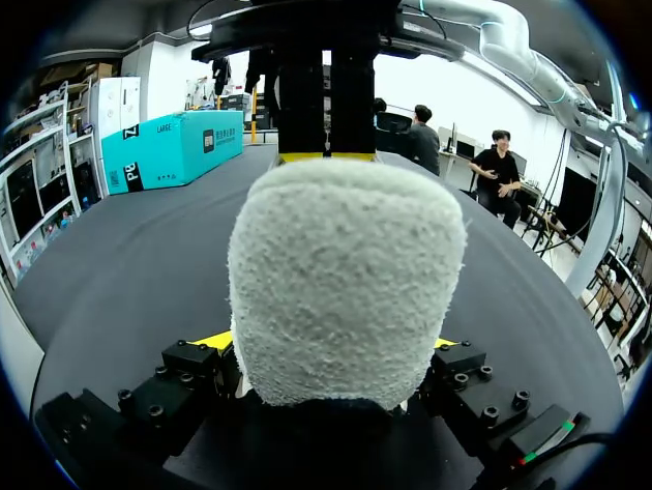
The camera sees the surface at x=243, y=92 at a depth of 2413 mm.
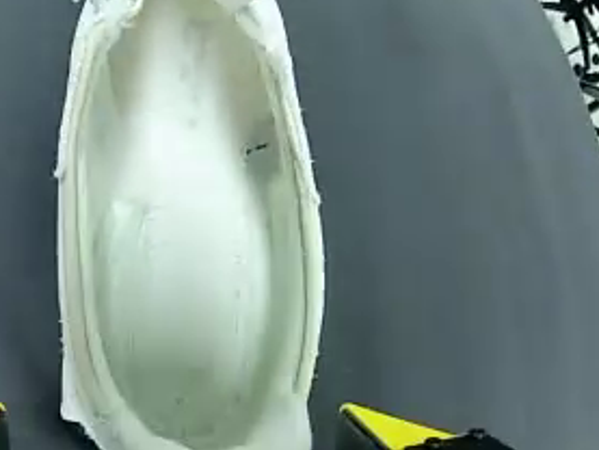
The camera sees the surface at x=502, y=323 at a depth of 267 mm.
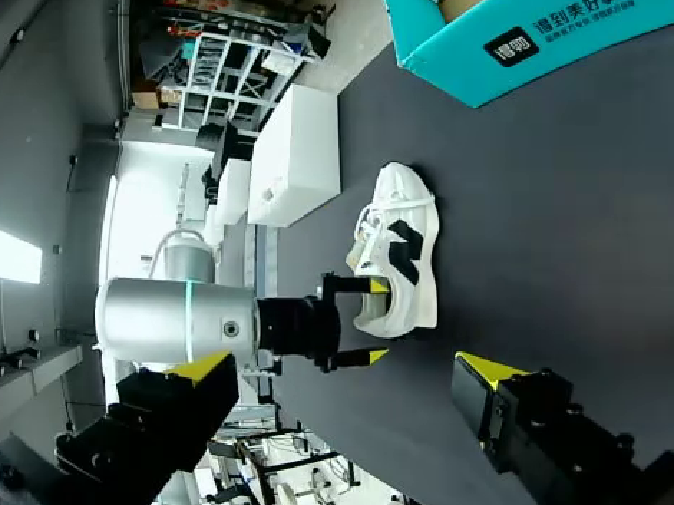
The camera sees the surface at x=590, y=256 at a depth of 245 mm.
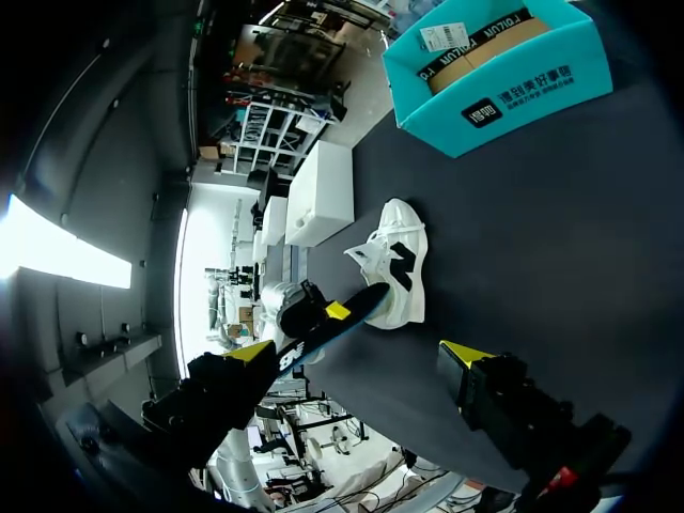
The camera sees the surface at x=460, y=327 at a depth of 373 mm.
